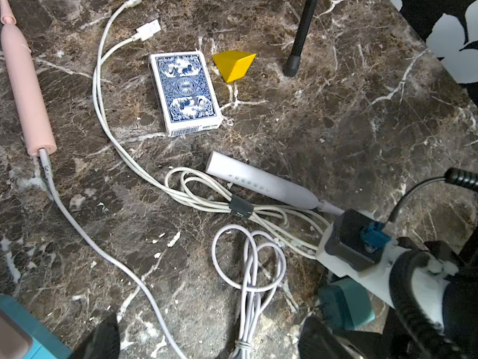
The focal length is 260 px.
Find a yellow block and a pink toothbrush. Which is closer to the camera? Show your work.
Yellow block: at (233, 62), depth ~ 31.5 cm
Pink toothbrush: at (17, 54), depth ~ 26.5 cm
Comparison: 26.5 < 31.5
Closer to the camera: pink toothbrush
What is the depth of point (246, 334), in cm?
24.5
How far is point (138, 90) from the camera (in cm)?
30.8
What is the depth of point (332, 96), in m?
0.381
